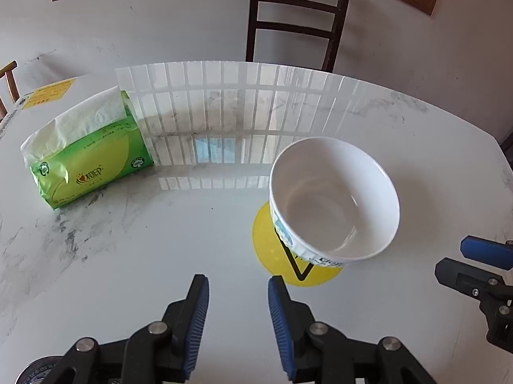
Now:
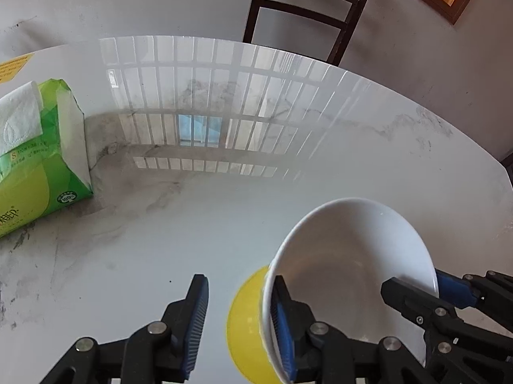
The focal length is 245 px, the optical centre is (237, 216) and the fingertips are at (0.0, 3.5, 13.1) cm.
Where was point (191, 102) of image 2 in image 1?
[206, 122]
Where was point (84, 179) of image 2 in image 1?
[149, 151]
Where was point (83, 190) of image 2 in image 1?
[148, 159]
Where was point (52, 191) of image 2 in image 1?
[129, 155]
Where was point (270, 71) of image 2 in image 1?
[274, 86]
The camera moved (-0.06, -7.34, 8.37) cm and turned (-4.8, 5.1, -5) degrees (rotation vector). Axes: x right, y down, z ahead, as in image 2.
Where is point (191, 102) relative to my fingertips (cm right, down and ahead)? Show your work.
In image 1: (206, 122)
Lens distortion: too large to triangulate
Depth by eye ≈ 21.3 cm
Right of the camera ≈ -4.3 cm
Down from the camera ≈ -10.9 cm
From the fingertips = (right, down, depth) - fingertips = (-4.3, -10.9, 21.3) - (0.0, 3.5, 13.1) = (-4.3, -14.4, 8.2) cm
Between the fingers? no
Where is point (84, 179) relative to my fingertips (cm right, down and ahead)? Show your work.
In image 1: (149, 151)
Lens distortion: large, but it mostly cancels out here
With the camera's turn undone = (149, 151) rotated by (4.8, -5.1, 5) degrees = (128, 117)
Shift in y = 117 - 179 = -62 px
Pixels from centre = 117 - 216 = -99 px
Depth = (focal length · move down - pixels from centre · move ahead) / shift = (245 · (-7.34) - (-99) · 8.37) / (-62) = (-1798.3 - (-828.63)) / (-62) = -969.67 / (-62) = 15.6 cm
Right of the camera ≈ -11.4 cm
Down from the camera ≈ -2.8 cm
From the fingertips = (right, down, depth) - fingertips = (-11.4, -2.8, 15.6) - (0.0, 3.5, 13.1) = (-11.4, -6.3, 2.5) cm
Between the fingers? no
